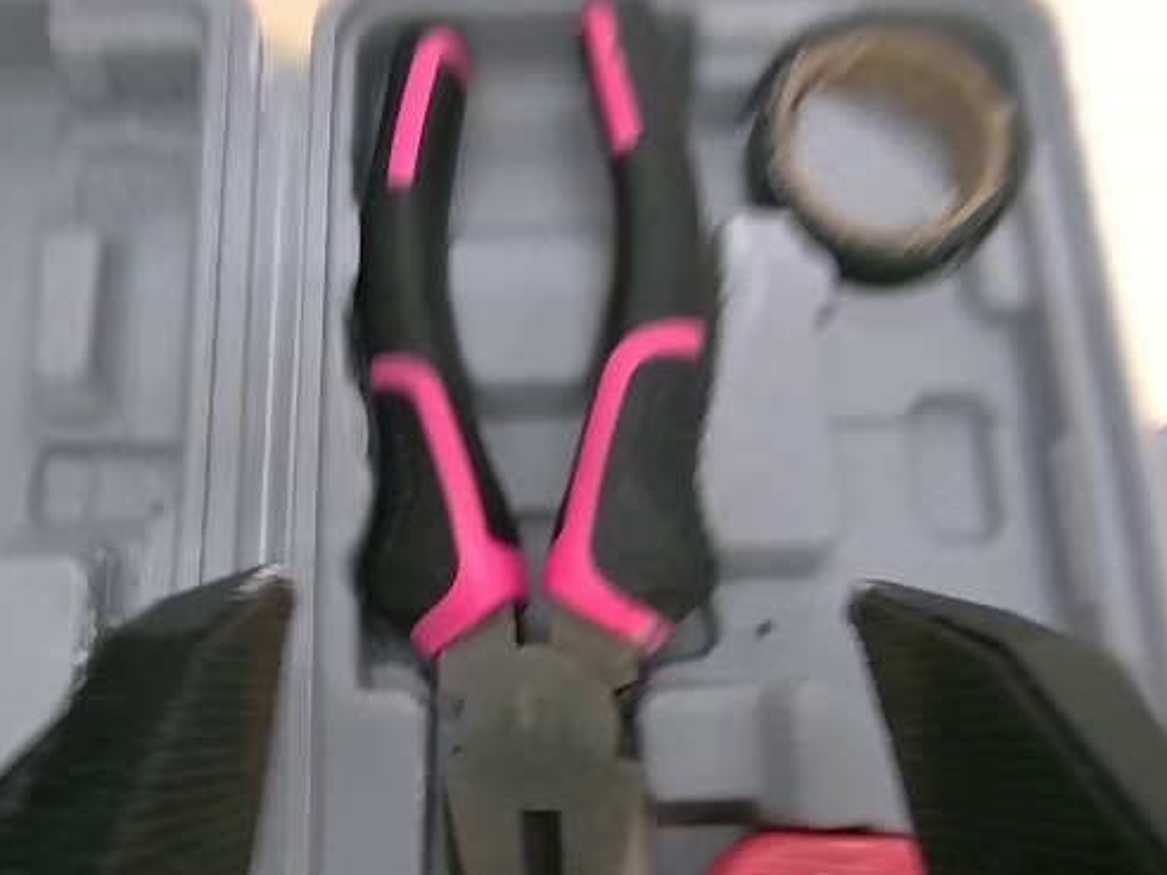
The pliers or the tape roll: which one is farther away from the camera? Format: JSON
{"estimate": "tape roll"}

Give me the width of the tape roll, please. In cm, please. Format: JSON
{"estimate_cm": 4.4}

